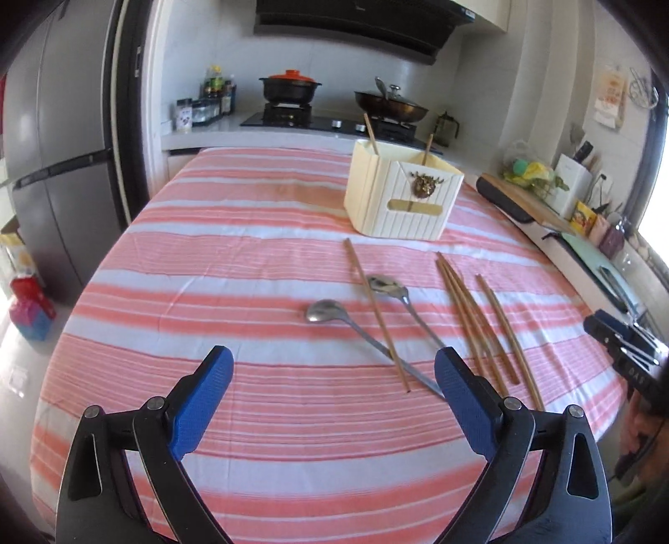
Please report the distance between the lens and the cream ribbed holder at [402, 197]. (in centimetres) approximately 34.9 cm
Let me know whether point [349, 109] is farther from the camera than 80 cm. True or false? true
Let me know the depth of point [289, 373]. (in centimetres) approximately 20.2 cm
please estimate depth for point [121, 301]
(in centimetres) approximately 21.5 cm
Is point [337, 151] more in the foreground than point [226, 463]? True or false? false
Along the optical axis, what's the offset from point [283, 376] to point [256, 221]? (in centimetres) approximately 16.8 cm
